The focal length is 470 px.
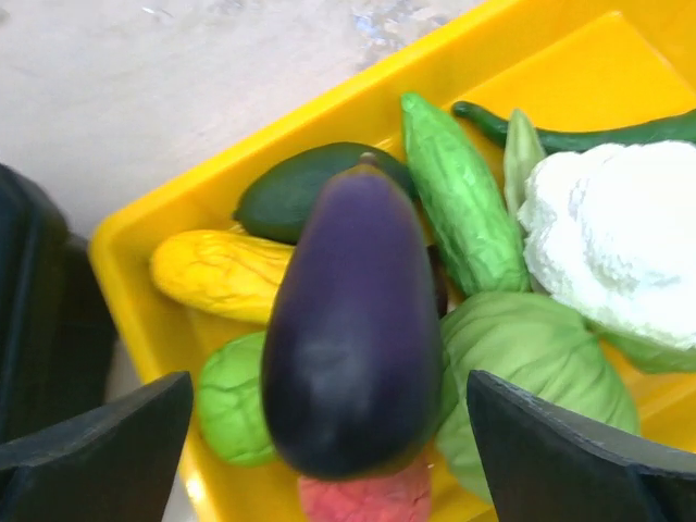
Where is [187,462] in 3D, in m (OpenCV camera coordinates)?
(-0.075, 0.094, 0.217)

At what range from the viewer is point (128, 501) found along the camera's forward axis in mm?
98

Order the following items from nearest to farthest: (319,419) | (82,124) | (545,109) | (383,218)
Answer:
(319,419) < (383,218) < (545,109) < (82,124)

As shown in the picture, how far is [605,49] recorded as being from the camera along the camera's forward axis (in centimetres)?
30.9

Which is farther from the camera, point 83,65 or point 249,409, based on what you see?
point 83,65

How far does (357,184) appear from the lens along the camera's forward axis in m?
0.207

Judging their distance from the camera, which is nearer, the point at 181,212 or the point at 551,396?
the point at 551,396

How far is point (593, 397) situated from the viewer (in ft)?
0.571

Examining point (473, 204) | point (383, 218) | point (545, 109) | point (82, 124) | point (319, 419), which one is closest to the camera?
point (319, 419)

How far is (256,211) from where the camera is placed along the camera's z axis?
0.857 ft

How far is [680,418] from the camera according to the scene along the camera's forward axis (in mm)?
238

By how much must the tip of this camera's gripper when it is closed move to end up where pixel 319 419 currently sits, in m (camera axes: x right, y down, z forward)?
(-0.004, 0.016, 0.014)

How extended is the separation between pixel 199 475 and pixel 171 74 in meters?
0.279

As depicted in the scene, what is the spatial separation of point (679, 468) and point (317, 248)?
13.7 centimetres

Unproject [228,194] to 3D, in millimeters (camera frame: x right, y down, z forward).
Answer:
(-69, -39, 271)

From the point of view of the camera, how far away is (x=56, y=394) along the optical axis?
0.230m

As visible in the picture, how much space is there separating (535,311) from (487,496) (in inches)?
3.01

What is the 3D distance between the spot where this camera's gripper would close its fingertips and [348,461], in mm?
35

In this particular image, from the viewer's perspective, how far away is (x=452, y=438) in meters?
0.190

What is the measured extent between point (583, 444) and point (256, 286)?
0.619ft

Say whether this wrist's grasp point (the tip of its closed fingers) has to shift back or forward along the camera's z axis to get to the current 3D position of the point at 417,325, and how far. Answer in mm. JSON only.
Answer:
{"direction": "forward", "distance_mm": 29}

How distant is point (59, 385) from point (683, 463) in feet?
0.842

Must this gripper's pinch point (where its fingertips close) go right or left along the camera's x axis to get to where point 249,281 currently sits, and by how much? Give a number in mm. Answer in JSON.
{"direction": "left", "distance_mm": 46}

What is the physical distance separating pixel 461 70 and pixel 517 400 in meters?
0.235

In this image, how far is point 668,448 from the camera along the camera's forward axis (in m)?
0.081

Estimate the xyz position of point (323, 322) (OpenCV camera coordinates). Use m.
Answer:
(-0.009, 0.022, 0.168)

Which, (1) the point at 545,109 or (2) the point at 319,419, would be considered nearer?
(2) the point at 319,419
